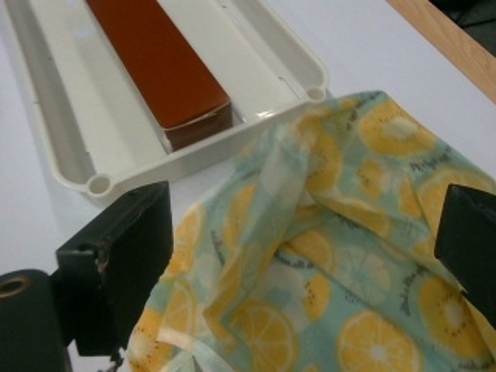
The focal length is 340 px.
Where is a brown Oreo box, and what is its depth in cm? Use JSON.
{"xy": [155, 65], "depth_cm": 22.9}
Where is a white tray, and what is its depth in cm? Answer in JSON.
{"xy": [50, 132], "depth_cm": 22.9}
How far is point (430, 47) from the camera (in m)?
0.341
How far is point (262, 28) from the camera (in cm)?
31.5
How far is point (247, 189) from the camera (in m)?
0.197
